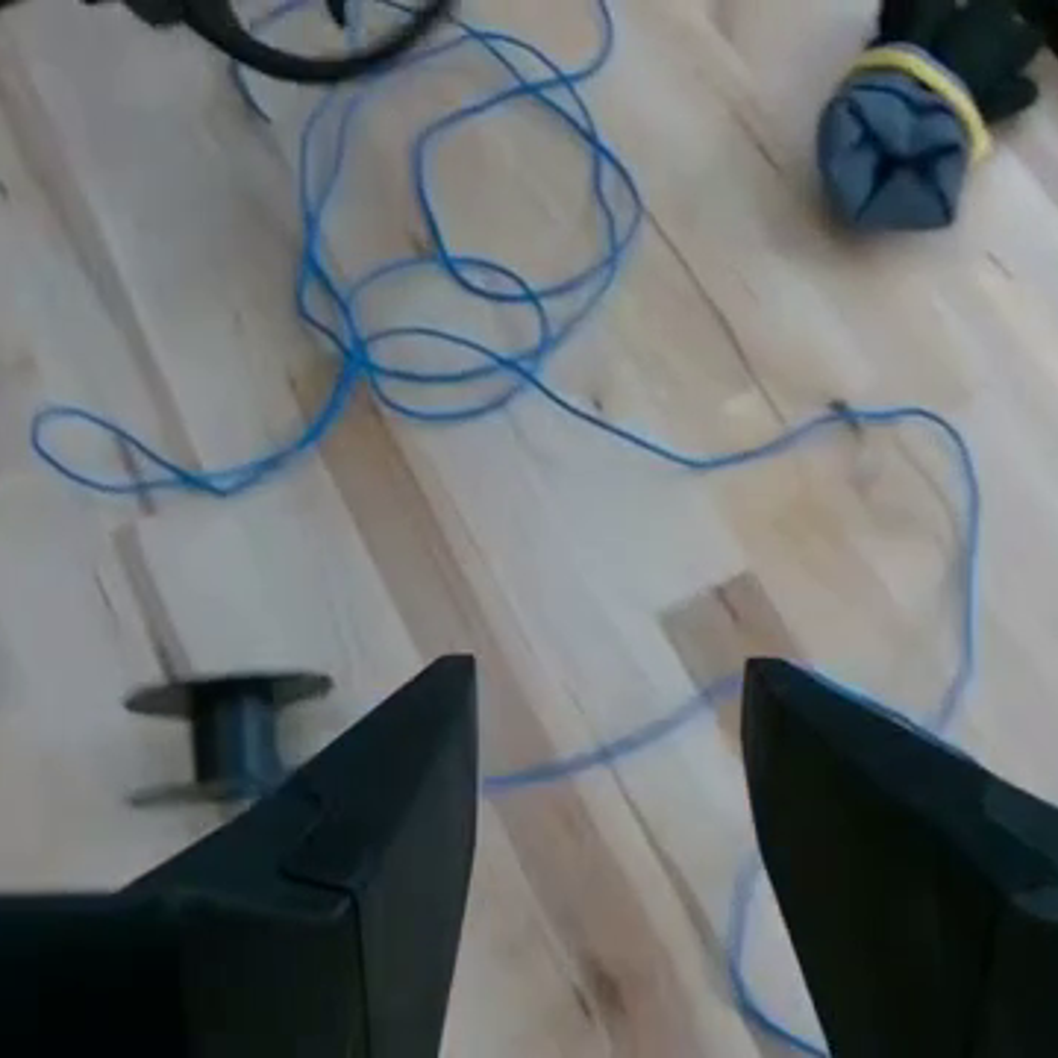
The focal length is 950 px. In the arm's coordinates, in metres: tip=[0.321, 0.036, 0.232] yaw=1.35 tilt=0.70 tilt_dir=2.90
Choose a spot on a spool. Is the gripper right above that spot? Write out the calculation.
Spool: at (230, 721)
Where the gripper would land: (549, 810)
Error right in the picture ~ -0.101 m
Error up in the picture ~ 0.024 m
Picture right, in the arm's axes = (cos(yaw), sin(yaw)) = (cos(1.35), sin(1.35)) = (0.219, 0.976)
Picture up, in the arm's axes = (-sin(yaw), cos(yaw)) = (-0.976, 0.219)
Move = error right * picture right + error up * picture up = -0.101 * (0.219, 0.976) + 0.024 * (-0.976, 0.219) = (-0.046, -0.093) m
Goal = tip + move = (0.321, 0.036) + (-0.046, -0.093) = (0.275, -0.057) m
Distance to move = sqrt((-0.046)**2 + (-0.093)**2) = 0.104 m
Lined up (within 0.02 m)? 0.104 >= 0.02, so no
